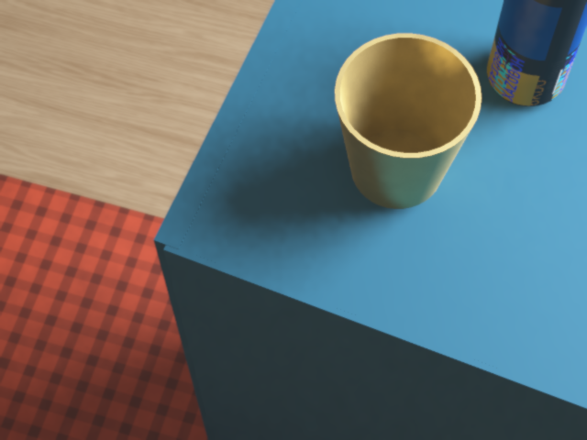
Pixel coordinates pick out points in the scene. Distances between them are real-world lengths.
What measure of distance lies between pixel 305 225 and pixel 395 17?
17.1 centimetres

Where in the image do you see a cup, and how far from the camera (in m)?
(404,115), 0.757 m

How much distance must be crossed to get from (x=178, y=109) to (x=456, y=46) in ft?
6.57

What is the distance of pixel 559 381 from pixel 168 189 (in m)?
2.03

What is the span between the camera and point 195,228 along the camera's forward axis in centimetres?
74.4

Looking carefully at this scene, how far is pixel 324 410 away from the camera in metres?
0.90

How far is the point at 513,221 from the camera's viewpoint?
744 mm

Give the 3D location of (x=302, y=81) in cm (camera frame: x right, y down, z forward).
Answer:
(0.6, -9.4, 79.1)

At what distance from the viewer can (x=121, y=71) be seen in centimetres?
281.1

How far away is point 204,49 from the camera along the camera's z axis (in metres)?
2.83

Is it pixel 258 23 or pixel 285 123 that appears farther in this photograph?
pixel 258 23

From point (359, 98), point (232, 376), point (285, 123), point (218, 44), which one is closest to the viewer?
point (359, 98)

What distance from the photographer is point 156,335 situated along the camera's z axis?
1552mm

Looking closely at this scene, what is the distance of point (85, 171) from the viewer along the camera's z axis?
2.69 m

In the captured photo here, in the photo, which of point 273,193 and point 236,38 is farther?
point 236,38

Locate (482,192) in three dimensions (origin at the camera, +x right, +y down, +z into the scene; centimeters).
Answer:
(12.1, -1.7, 75.3)

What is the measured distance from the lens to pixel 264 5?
2.89 m

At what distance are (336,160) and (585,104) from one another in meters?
0.17
